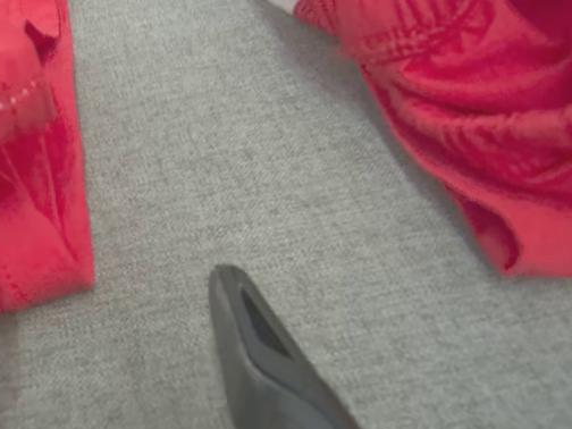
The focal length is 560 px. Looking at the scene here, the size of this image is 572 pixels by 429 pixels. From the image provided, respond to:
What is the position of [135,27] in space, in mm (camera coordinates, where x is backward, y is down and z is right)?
(-174, -58, -46)

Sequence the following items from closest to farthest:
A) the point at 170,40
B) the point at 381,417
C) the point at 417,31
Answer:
the point at 381,417 < the point at 417,31 < the point at 170,40

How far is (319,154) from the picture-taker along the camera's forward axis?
0.456ft

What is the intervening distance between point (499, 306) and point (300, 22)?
100 mm

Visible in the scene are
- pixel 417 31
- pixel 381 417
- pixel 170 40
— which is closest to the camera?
pixel 381 417

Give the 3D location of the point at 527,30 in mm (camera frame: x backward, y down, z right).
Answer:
(-126, -34, 44)

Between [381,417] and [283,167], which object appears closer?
[381,417]

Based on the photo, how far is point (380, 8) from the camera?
0.125m

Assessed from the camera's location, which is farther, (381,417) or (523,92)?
(523,92)

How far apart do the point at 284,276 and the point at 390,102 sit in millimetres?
48

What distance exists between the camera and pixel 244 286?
0.101m

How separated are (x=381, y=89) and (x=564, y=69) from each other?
0.035 metres

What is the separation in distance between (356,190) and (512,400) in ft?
0.166

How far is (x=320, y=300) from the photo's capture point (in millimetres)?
113

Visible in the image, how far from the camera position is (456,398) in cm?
10.4

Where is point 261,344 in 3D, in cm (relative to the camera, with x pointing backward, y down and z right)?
(-8.9, 2.0, -0.4)

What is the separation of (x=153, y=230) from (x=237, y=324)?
0.123 feet

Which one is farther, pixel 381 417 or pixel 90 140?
pixel 90 140

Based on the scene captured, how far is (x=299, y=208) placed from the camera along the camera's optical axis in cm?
12.8

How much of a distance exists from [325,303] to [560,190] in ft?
0.164

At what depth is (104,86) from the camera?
0.504 feet

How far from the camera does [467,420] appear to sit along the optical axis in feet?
0.334

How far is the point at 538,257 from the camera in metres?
0.112
